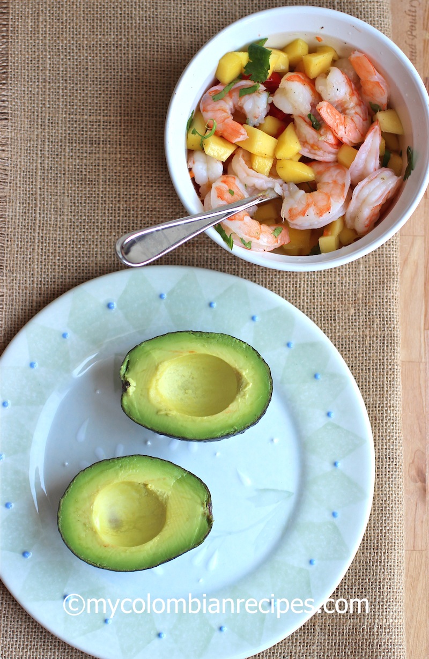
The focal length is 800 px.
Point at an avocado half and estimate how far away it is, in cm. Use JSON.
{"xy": [134, 513], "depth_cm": 51.3}
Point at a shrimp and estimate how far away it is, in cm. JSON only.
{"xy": [243, 219], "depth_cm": 49.6}
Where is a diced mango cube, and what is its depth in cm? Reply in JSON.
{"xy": [258, 142], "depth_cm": 50.1}
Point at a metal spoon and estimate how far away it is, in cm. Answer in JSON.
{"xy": [177, 232], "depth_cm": 49.3}
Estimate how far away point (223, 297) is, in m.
0.539
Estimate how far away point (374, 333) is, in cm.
55.6
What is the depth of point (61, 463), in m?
0.538
